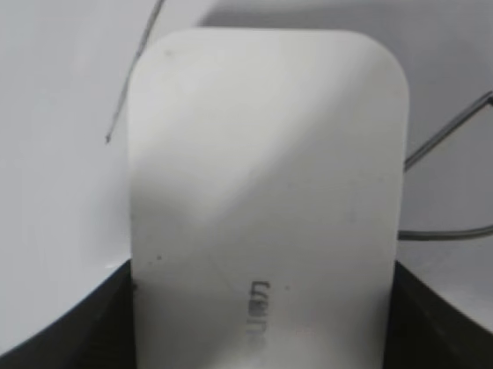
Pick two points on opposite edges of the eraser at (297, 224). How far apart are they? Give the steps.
Real size: about 5.8 cm
Opposite edges: (131, 224), (397, 224)
Size in pixels = 397 - 131 = 266 px
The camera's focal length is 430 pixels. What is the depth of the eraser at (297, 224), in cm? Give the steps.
Distance from the camera = focal length * real size / size in pixels = 430 * 5.8 / 266 = 9.4 cm
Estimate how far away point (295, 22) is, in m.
0.126
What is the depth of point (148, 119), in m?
0.092
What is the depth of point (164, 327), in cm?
10.0
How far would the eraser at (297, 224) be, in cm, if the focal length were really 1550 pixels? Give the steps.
Distance from the camera = focal length * real size / size in pixels = 1550 * 5.8 / 266 = 33.8 cm
